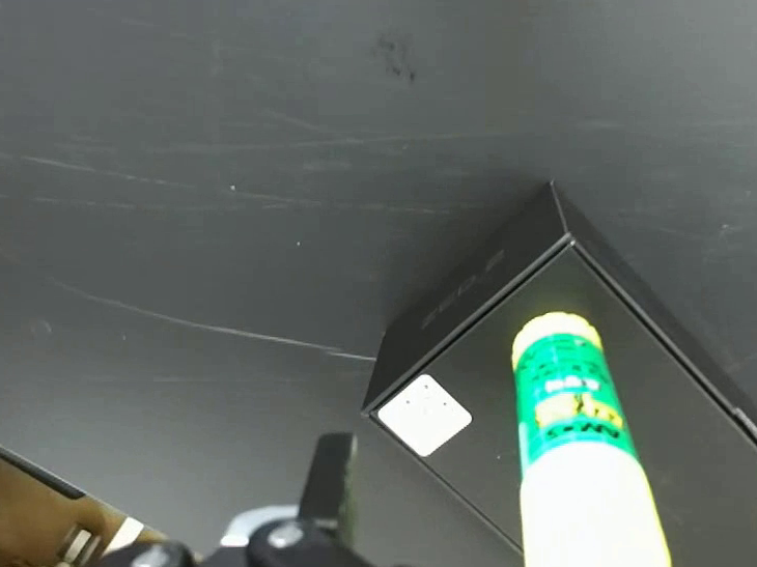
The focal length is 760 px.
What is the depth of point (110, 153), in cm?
32.1
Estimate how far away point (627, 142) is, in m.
0.303
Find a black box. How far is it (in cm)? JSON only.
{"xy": [545, 267], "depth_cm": 24.9}
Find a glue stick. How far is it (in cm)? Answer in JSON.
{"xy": [591, 532], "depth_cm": 17.9}
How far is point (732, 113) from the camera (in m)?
0.295
